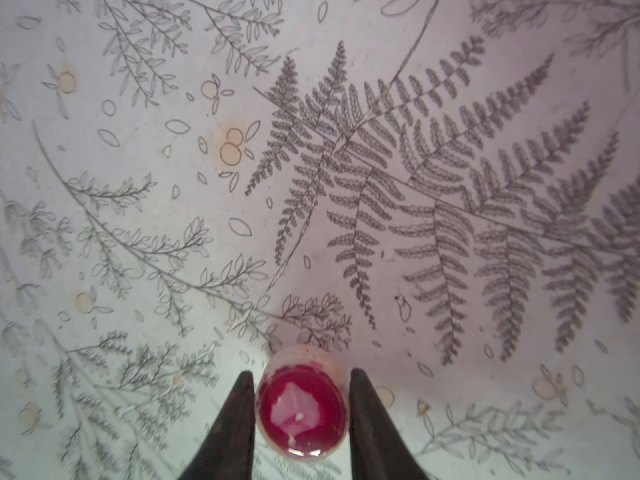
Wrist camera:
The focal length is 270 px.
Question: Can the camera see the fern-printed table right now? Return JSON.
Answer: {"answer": true}

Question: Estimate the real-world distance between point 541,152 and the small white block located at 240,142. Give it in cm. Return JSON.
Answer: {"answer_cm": null}

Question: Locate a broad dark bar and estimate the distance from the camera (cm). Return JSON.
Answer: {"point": null, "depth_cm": null}

